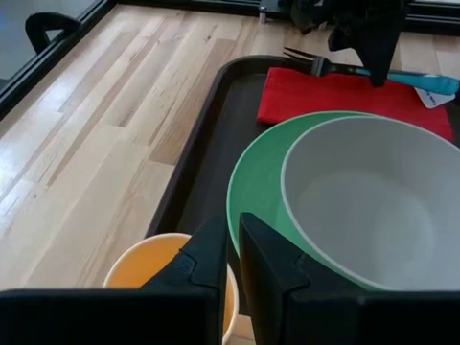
From the camera's spot, on which side of the teal handle near (439,84) should I tell someone to look for the orange cup near (143,260), left or right?
left
After giving the photo a quarter turn to the left, is the gripper below or above the teal handle near (439,84)?
below
If a portrait-mode effect kept the foreground crisp and blurred the background, which of the teal handle near (439,84) or the orange cup near (143,260) would end up blurrier?
the teal handle
